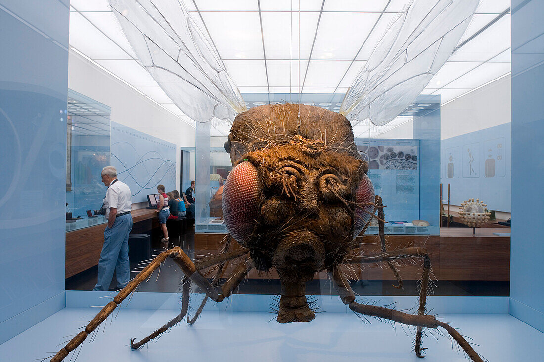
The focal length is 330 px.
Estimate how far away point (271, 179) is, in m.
2.103
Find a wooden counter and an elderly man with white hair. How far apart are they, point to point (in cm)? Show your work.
Wooden counter: pixel (440, 249), depth ≈ 402.4 cm
Elderly man with white hair: pixel (114, 232), depth ≈ 405.4 cm
Offset in the image plane ≈ 398.3 cm
Depth offset = 405.4 - 402.4 = 3.0 cm
Total distance = √(offset in the image plane² + depth offset²) = √(398.3² + 3.0²) = 398.3 cm
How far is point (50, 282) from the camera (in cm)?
379.4
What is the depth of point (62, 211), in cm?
388.5
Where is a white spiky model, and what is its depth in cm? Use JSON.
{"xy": [474, 212], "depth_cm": 405.8}
